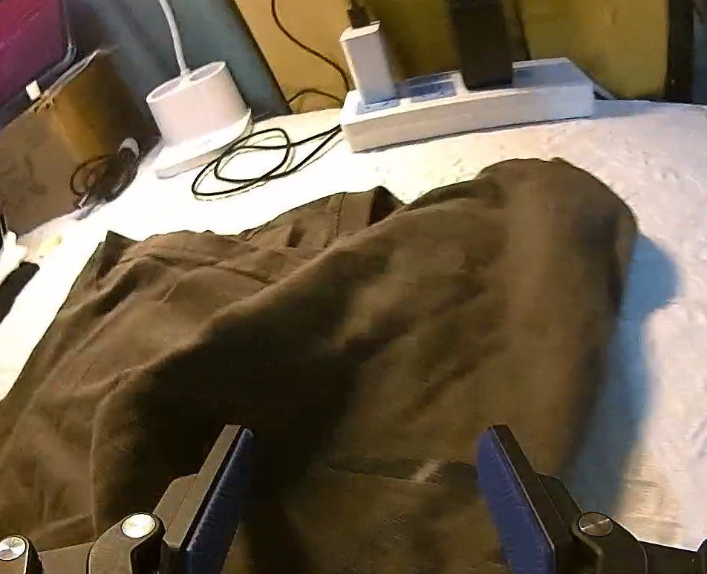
Less than 1000 mm from the camera: is that where the lamp seen at (196, 108) is? Answer: yes
depth check: the power strip seen at (467, 105) vs the surface at (48, 495), which is farther Answer: the power strip seen at (467, 105)
in the picture how much farther away the surface at (329, 43) is than the surface at (668, 334)
Give it in mm. Answer: 205 mm
Give me the depth of the dark shirt seen at (341, 324). Give it in mm. Answer: 161 mm
Figure out whether the surface at (288, 532) or the surface at (176, 89) is nearer the camera. Answer: the surface at (288, 532)
Give me the depth of the surface at (184, 211). Give it in mm. Answer: 351 mm
